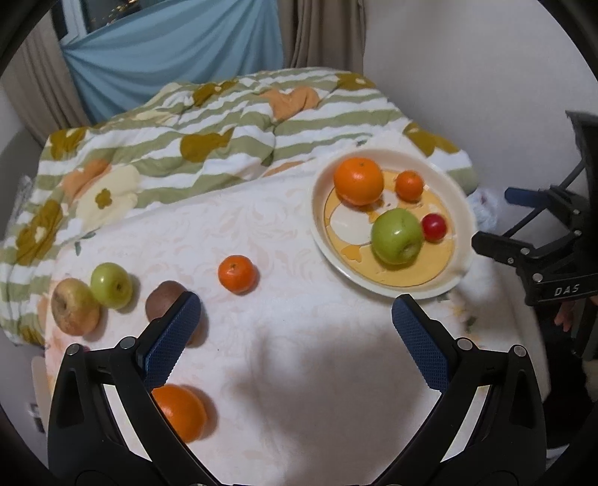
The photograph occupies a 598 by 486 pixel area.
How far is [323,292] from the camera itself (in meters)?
0.216

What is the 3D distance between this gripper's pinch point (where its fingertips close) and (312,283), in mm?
93

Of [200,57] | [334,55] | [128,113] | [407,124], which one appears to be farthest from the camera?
[334,55]

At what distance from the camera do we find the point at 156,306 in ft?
0.559

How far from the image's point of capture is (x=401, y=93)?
860 mm

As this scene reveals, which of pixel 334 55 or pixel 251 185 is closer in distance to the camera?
pixel 251 185

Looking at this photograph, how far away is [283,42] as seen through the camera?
3.242 ft

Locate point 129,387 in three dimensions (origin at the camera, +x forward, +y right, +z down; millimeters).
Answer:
(41, -49, 46)

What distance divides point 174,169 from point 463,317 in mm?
727

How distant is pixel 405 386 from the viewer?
15.8 centimetres

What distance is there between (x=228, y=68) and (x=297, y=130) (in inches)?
34.90

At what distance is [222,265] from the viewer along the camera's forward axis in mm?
205

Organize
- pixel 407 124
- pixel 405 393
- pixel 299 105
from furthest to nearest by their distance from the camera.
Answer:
1. pixel 299 105
2. pixel 407 124
3. pixel 405 393

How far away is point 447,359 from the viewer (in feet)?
0.183

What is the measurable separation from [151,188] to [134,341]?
636mm

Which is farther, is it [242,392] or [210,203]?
[210,203]

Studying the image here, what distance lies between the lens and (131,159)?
637 millimetres

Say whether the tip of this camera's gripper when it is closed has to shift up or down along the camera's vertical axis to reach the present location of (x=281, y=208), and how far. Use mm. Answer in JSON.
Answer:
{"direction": "up", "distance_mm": 59}

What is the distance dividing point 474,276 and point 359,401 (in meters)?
0.186

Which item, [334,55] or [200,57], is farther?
[334,55]

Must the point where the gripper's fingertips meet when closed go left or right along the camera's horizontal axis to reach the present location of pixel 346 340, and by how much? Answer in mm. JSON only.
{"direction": "right", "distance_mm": 45}

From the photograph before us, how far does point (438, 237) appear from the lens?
216mm

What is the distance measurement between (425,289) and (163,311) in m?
0.236

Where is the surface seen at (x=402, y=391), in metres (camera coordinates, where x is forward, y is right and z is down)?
(0.156, 0.096, 0.149)

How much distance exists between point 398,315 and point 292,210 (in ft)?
0.627

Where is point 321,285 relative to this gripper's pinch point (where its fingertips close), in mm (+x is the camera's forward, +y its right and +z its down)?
(89, 24, 20)

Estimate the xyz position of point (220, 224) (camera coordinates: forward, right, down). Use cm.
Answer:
(26.3, -9.1, -0.6)
